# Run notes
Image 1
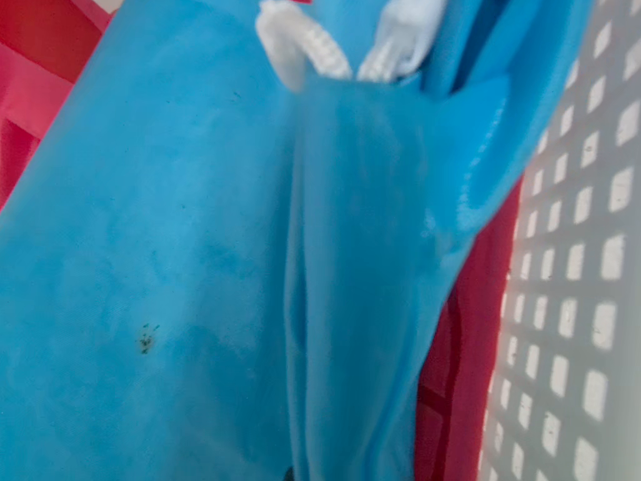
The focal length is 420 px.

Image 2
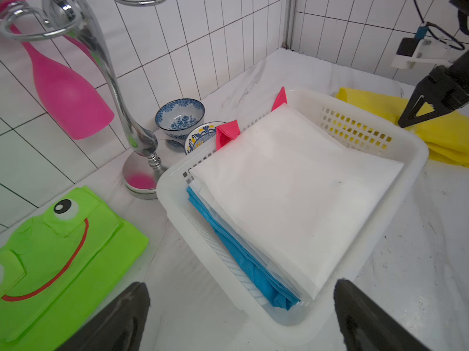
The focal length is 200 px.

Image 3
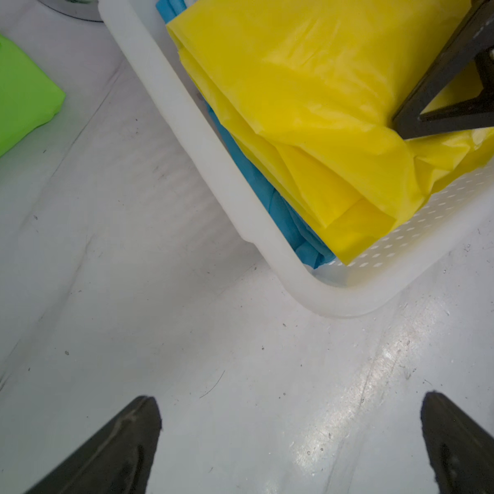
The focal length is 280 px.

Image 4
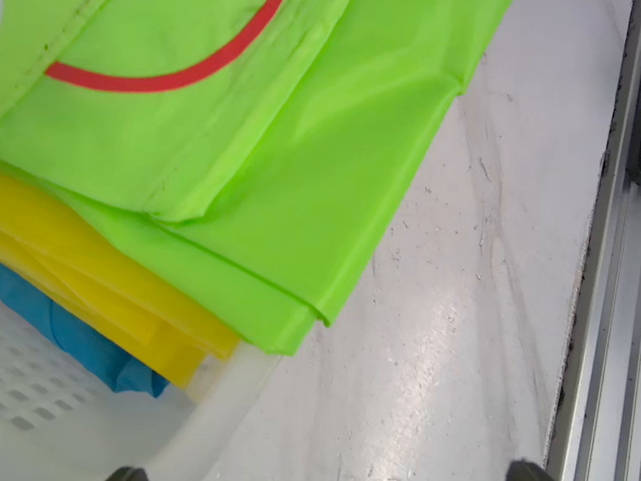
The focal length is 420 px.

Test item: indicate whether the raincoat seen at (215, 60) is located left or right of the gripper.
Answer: left
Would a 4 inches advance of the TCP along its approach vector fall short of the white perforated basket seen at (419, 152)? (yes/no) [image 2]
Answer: Yes.
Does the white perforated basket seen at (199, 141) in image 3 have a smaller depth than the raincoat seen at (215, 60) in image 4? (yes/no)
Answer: Yes.
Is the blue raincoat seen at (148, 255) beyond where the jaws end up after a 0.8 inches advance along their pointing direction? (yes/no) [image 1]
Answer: Yes.
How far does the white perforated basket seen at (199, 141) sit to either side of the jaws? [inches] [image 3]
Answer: left: 1.6
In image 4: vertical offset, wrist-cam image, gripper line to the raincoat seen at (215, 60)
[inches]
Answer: up: 2.9
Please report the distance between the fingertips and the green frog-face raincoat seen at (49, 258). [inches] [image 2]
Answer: 14.9
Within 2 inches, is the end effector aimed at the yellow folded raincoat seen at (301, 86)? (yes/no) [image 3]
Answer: No.
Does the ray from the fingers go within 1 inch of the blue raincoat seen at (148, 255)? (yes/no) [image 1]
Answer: No.
